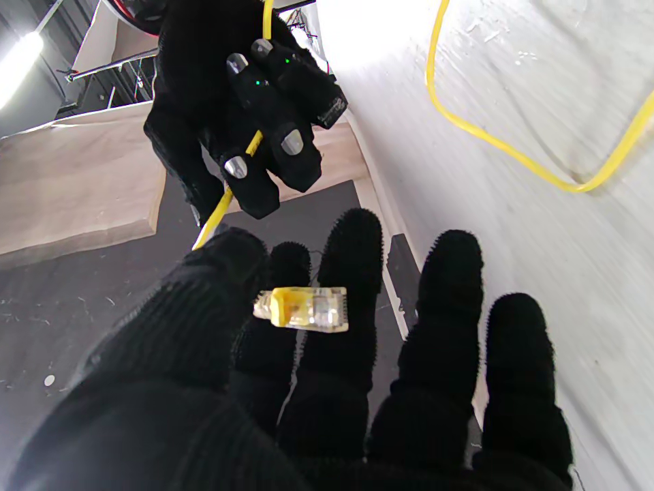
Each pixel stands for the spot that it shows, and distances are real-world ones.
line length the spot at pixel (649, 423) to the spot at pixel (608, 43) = 196 millimetres
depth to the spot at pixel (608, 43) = 176 millimetres
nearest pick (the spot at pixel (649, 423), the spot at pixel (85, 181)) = The spot at pixel (649, 423)
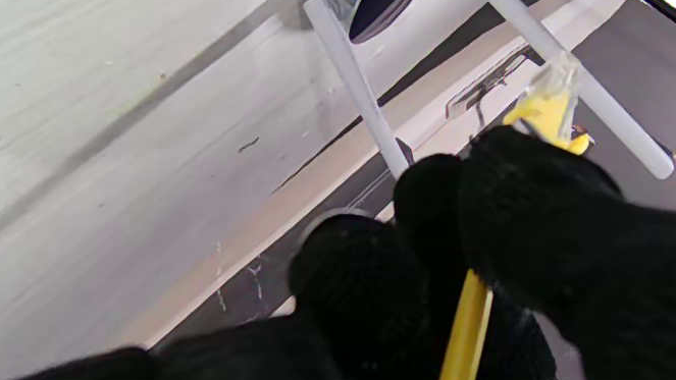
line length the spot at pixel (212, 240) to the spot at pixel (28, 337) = 170 millimetres
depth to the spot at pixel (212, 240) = 490 millimetres
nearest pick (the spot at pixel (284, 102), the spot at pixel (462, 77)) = The spot at pixel (284, 102)
